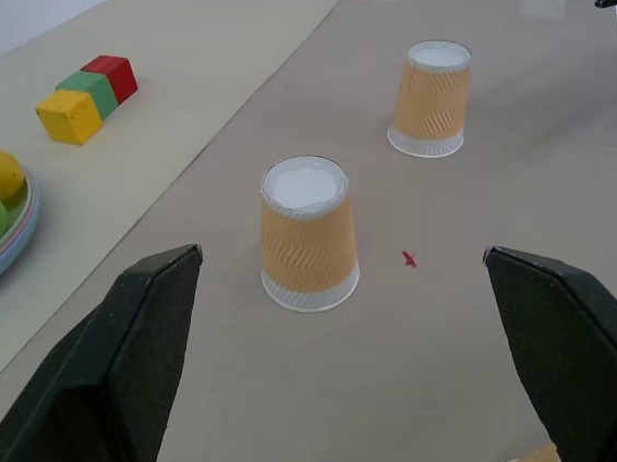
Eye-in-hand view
In this picture, how far from the camera is pixel (353, 339)? Reply in plain English.
Its depth is about 27.8 cm.
What's the depth to pixel (299, 396)? Reply in plain English.
25.4 cm, roughly.
Which has more distance from the camera: pixel (541, 295) or pixel (379, 457)? Reply in plain English.
It would be pixel (379, 457).
Say the depth of pixel (573, 296). Reply in plain English.
Roughly 7.2 cm.
Based on this photo, what's the distance between pixel (379, 457) and pixel (299, 396)? Reply in plain English.
Straight line: 5.6 cm.
Could you work out the distance between pixel (353, 339) and pixel (70, 43)? Reply in plain English.
It's about 64.1 cm.
